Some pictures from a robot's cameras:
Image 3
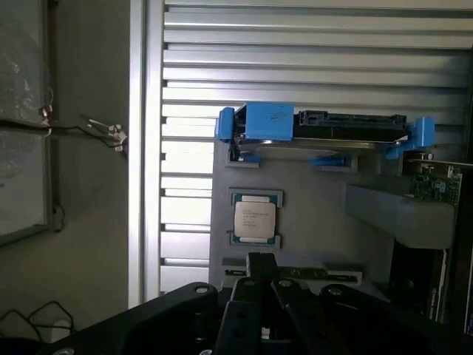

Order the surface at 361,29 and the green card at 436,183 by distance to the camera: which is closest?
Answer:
The green card at 436,183.
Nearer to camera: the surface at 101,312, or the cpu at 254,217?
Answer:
The cpu at 254,217.
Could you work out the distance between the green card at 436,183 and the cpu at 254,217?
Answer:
16.8 cm.
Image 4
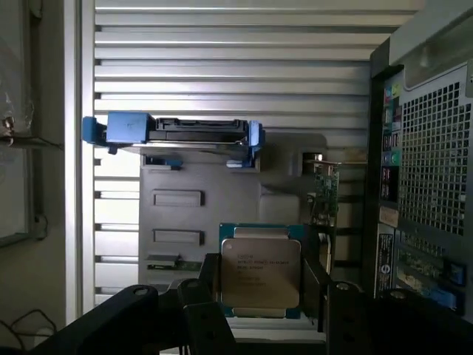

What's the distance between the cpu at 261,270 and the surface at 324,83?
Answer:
27.3 cm.
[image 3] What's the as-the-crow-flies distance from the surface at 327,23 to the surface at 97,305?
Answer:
130.6 cm.
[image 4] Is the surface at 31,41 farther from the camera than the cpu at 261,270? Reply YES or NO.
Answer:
YES.
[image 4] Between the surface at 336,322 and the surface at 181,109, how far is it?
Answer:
31.0 cm.
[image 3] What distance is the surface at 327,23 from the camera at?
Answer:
30.9 cm.
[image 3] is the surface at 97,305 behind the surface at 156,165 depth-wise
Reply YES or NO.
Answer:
YES.
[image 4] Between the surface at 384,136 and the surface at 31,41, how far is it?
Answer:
138.3 cm.
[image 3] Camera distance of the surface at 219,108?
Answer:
31.9 cm.
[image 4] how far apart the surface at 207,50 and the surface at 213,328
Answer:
33.3 cm.
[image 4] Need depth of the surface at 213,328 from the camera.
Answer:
7.5 cm.
